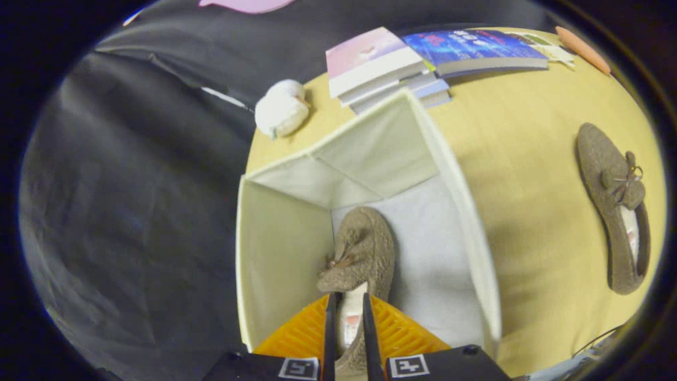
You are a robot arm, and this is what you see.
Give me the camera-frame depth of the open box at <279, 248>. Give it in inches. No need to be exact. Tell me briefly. It's 9 in away.
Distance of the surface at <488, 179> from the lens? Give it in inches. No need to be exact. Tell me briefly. Looks like 9 in.
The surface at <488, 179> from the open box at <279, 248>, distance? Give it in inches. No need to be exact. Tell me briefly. It's about 11 in.
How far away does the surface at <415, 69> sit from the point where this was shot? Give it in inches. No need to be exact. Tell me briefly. 11 in, roughly.
